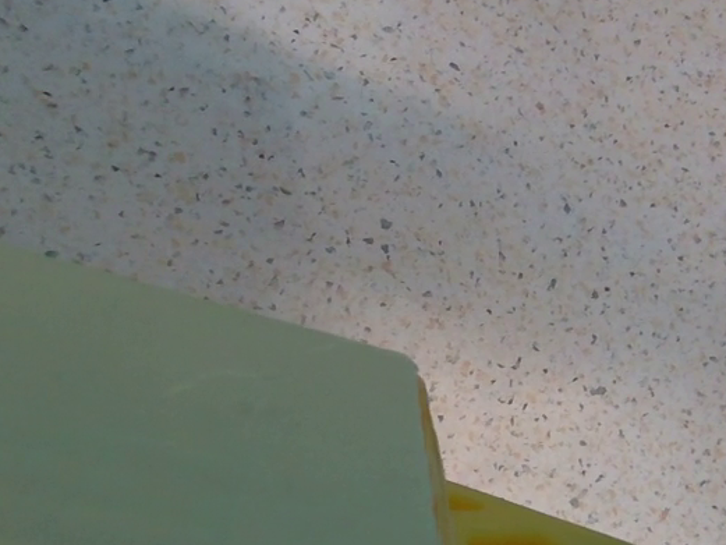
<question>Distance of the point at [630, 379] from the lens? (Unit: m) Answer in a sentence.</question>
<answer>The distance from the camera to the point at [630, 379] comes out to 0.222 meters.</answer>
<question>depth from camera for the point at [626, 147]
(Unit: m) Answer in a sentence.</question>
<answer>From the viewpoint of this photo, the point at [626, 147] is 0.236 meters away.</answer>
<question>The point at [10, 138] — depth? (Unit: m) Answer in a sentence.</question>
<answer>Seen from the camera, the point at [10, 138] lies at a depth of 0.166 meters.</answer>
